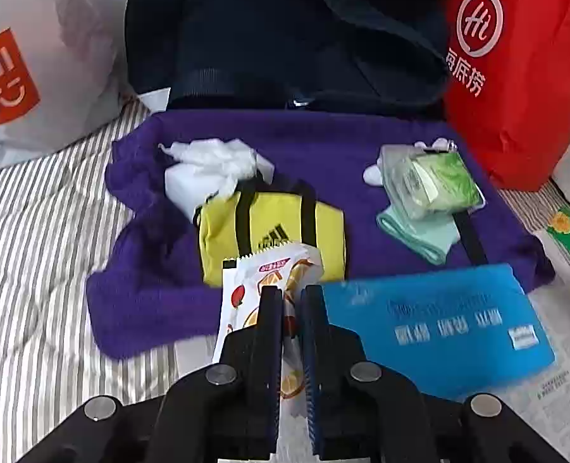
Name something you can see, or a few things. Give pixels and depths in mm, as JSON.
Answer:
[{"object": "red paper bag", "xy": [534, 55], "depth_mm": 292}, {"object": "green wipes pack", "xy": [431, 179], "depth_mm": 320}, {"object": "blue tissue pack", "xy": [434, 327], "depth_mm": 210}, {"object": "purple towel", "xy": [155, 295], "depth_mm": 225}, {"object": "crumpled white tissue", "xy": [213, 160], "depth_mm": 299}]

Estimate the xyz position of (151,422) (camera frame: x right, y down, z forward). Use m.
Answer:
(-0.028, 0.041, 0.072)

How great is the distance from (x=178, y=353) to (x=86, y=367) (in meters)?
0.065

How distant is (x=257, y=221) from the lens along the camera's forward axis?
0.913 feet

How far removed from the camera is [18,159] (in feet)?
1.073

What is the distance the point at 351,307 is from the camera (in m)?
0.214

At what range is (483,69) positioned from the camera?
366 mm

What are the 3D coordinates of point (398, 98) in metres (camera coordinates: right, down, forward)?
(0.125, -0.144, 0.395)

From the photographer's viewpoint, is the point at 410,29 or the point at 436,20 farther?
the point at 436,20

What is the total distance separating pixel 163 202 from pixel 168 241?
0.100ft

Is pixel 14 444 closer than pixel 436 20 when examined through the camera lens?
Yes

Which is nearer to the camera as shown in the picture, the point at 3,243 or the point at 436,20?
the point at 3,243

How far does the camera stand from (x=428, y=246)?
0.310 meters

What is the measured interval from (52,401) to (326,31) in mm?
447

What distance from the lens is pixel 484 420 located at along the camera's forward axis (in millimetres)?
63

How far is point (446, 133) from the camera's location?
405 mm

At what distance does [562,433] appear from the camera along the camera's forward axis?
214mm

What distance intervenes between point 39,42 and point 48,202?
14.4cm
